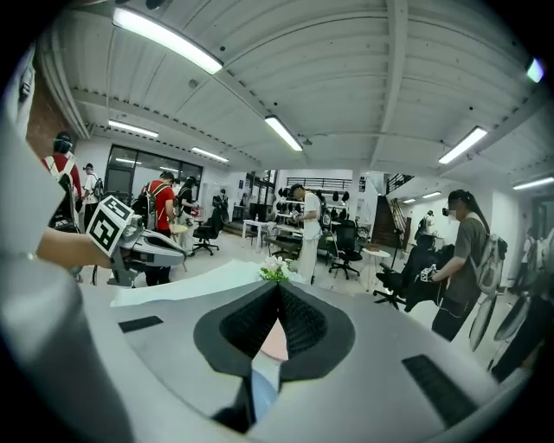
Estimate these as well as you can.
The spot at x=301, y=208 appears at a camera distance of 12 feet.
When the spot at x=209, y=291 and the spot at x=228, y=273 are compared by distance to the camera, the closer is the spot at x=209, y=291.
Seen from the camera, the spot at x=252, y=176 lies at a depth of 17 feet.
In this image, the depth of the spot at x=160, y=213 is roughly 4 feet.
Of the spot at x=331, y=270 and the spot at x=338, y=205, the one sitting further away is the spot at x=338, y=205.
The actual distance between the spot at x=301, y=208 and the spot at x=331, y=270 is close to 6 feet.
